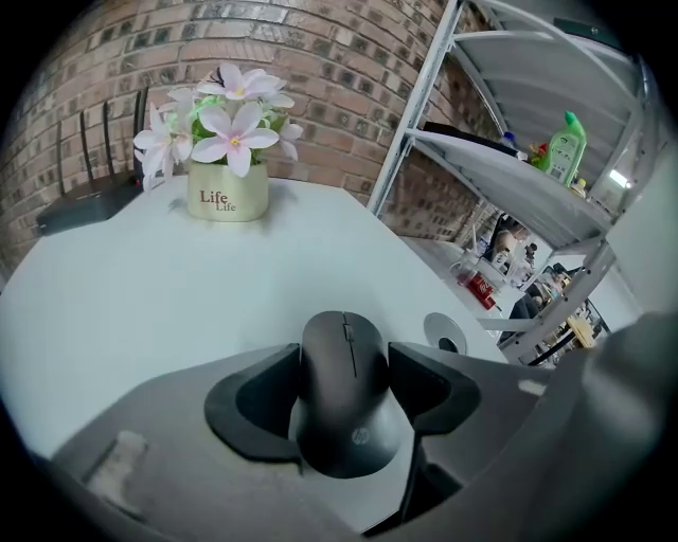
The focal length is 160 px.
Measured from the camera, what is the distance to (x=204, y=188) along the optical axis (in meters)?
0.16

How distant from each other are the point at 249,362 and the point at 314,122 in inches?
20.98

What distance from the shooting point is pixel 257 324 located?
0.11m

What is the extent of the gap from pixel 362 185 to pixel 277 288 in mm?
536

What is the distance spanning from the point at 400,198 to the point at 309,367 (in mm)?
735

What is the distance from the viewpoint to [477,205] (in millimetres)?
947

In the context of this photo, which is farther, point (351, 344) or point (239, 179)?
point (239, 179)

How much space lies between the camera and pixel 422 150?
46.1 cm

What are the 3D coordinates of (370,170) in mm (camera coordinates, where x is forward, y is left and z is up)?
(521, -99, 341)

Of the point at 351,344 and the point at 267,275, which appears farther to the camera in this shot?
the point at 267,275

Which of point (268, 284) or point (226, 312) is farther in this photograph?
point (268, 284)

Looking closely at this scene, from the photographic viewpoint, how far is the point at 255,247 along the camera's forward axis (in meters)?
0.18

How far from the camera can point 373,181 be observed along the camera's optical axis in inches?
21.83

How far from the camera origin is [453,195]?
2.541ft

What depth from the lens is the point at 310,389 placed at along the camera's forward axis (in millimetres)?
74

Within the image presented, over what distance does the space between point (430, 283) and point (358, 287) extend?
13.2cm

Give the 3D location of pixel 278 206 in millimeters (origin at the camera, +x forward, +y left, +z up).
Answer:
(273, 119, 108)

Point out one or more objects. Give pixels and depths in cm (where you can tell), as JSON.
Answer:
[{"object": "flower pot", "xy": [227, 190], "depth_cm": 16.8}, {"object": "white desk", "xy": [128, 306]}, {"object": "black mouse", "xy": [345, 361], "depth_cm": 8.2}, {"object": "cable grommet", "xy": [446, 332]}]
